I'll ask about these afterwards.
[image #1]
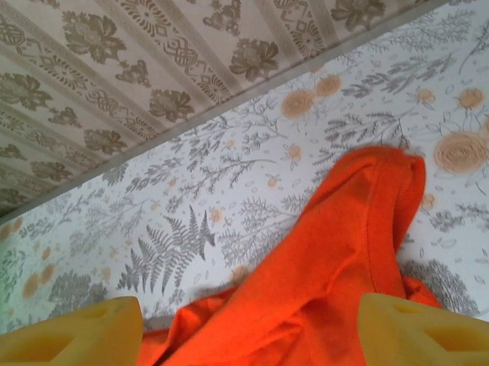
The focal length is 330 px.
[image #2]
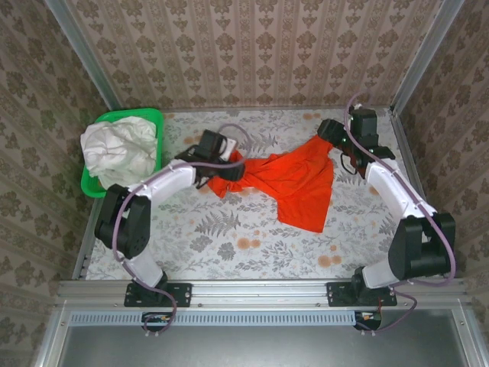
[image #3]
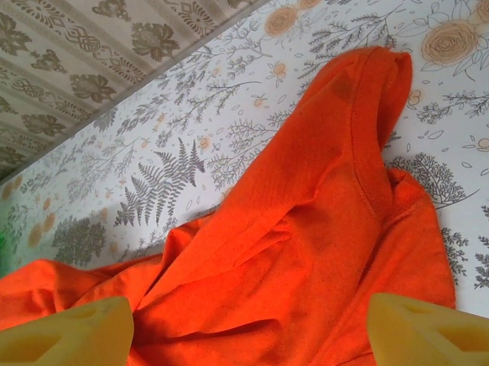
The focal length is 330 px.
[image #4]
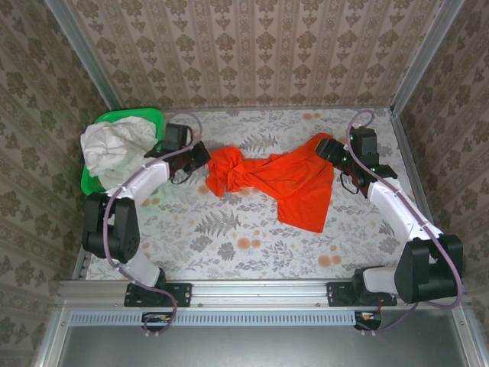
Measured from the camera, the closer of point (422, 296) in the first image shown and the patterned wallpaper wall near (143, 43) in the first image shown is point (422, 296) in the first image shown.
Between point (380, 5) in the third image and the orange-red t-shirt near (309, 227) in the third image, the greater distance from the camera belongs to point (380, 5) in the third image.
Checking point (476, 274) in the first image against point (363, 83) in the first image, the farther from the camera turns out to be point (363, 83) in the first image.
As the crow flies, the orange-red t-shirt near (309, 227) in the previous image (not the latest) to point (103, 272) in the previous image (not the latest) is 25.4 cm.
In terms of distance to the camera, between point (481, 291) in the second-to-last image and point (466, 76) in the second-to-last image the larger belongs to point (466, 76) in the second-to-last image.
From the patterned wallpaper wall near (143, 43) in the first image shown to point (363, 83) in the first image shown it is 26.2 cm.
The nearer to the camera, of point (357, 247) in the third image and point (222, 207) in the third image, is point (357, 247) in the third image.
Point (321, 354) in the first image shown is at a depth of 23.7 cm.
